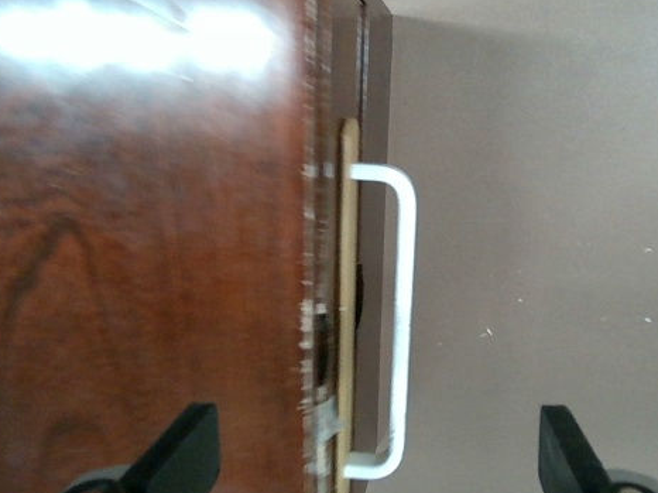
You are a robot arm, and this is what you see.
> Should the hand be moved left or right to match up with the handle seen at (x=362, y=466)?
left
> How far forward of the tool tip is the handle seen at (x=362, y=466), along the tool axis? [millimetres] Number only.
122
